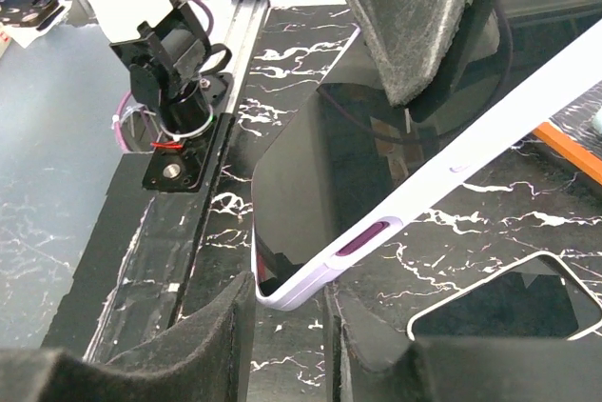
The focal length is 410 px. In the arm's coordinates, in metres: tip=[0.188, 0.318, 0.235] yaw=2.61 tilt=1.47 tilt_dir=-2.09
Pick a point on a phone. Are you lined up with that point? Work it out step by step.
Phone: at (359, 166)
Spot straight below the gripper: (289, 281)
Offset right in the picture: about 0.027 m
Offset up in the picture: about 0.012 m
Picture right, in the arm's axes = (cos(yaw), sin(yaw)) = (cos(2.61), sin(2.61)) = (-0.862, 0.507)
Picture up, in the arm's axes = (-sin(yaw), cos(yaw)) = (-0.507, -0.862)
Move = offset right * picture right + offset up * picture up = 0.027 * (-0.862, 0.507) + 0.012 * (-0.507, -0.862) = (-0.029, 0.003) m
New position = tip + move = (0.188, 0.318) + (-0.029, 0.003) = (0.159, 0.321) m
Distance to move = sqrt((-0.029)^2 + 0.003^2) = 0.029 m
Lined up (within 0.02 m)? 0.029 >= 0.02, so no
